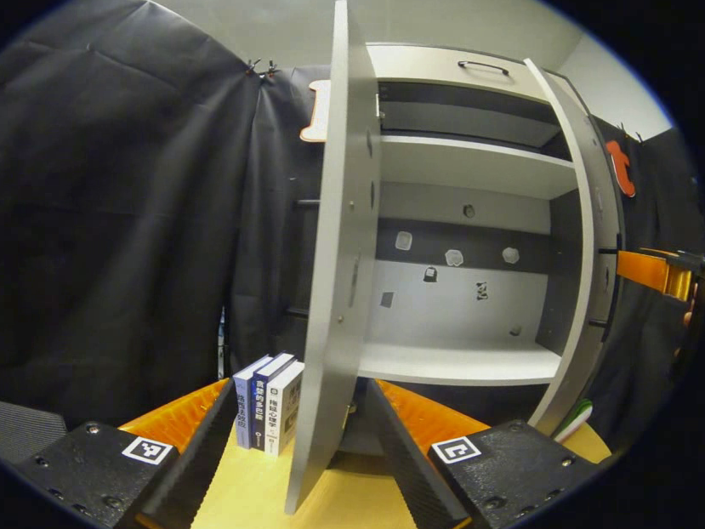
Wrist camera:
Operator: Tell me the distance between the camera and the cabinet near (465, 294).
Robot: ~62.8 centimetres
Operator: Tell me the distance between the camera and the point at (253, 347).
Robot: ~74.3 centimetres
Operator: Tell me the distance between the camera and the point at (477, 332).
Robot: ~62.2 centimetres
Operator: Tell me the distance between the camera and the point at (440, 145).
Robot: ~41.9 centimetres
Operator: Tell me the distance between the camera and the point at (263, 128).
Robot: ~78.5 centimetres
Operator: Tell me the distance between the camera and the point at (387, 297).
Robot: ~65.7 centimetres
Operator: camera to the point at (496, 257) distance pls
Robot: ~61.7 centimetres
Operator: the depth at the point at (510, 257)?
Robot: ~61.0 centimetres
